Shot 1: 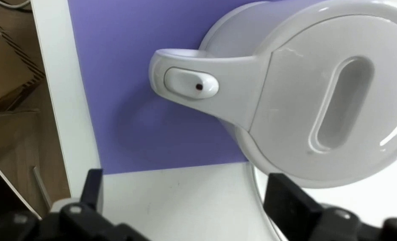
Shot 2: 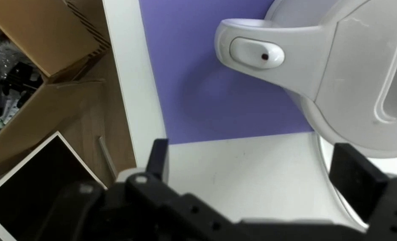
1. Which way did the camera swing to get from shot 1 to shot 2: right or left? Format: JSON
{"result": "left"}
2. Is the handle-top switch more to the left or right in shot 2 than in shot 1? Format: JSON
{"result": "right"}
